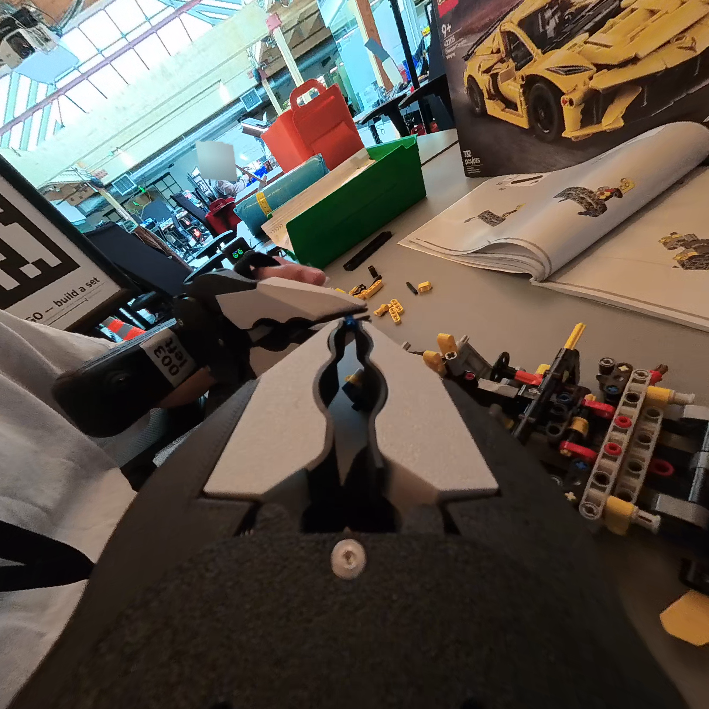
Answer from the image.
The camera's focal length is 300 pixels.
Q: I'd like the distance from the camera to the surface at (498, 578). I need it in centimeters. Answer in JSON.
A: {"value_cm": 4.7}
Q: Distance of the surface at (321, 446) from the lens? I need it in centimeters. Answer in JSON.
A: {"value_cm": 7.4}
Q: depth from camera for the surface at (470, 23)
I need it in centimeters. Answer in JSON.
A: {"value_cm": 38.4}
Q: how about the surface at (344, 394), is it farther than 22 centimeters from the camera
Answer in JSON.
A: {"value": true}
